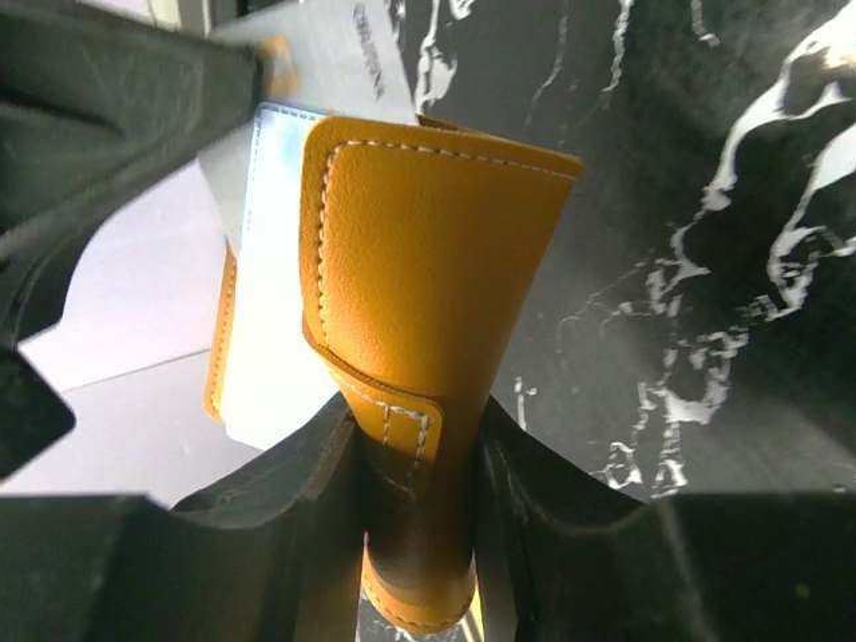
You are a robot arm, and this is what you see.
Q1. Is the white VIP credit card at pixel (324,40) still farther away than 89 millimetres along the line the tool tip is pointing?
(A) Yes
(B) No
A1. B

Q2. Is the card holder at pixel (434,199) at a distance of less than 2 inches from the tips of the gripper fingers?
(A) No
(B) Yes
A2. A

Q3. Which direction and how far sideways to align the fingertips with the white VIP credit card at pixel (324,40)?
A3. 1.9 centimetres left

